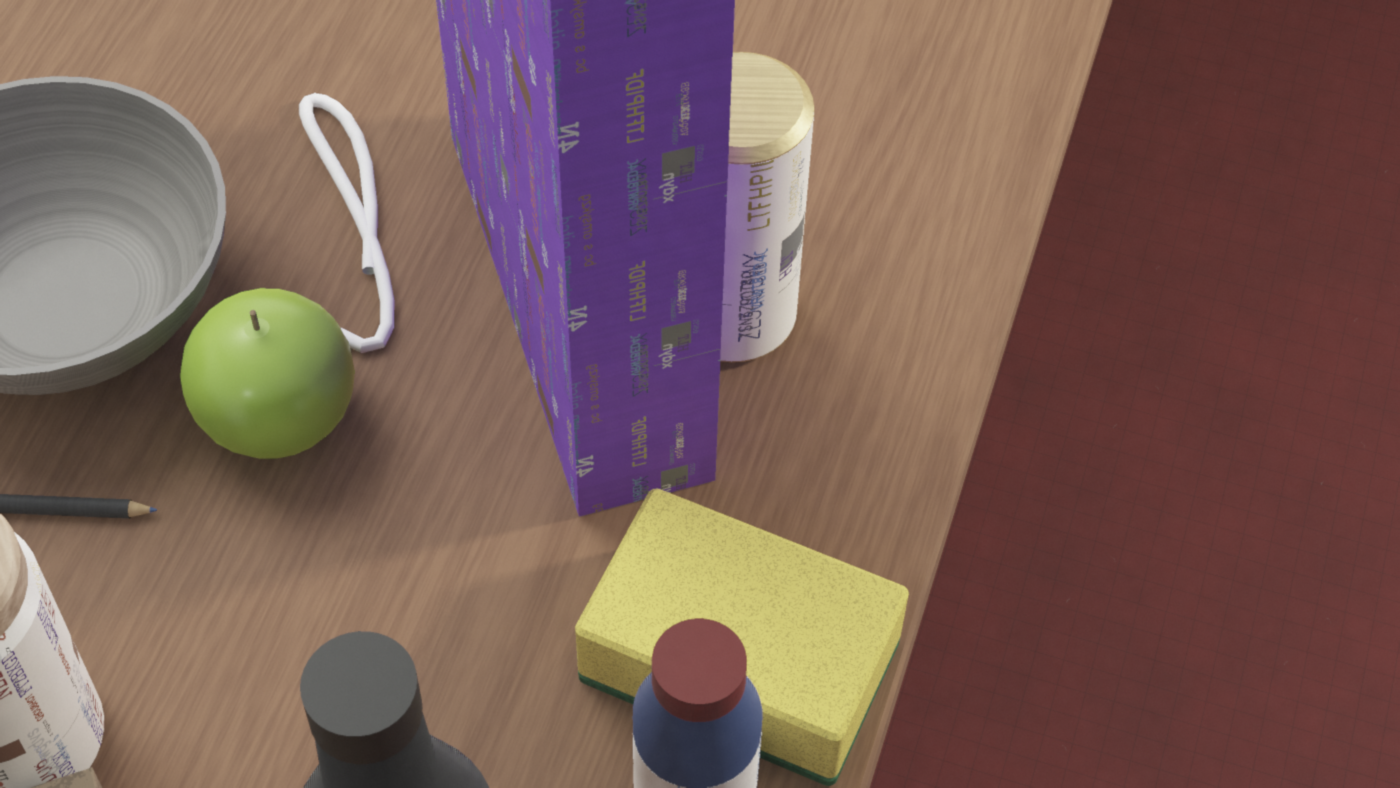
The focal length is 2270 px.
The sponge located at (777, 609) is how far from the camera?

814mm

Work out how far the bottle located at (697, 712) is from the camera's viewpoint.

708mm

Is point (200, 386) more remote from the camera than point (794, 41)?

No

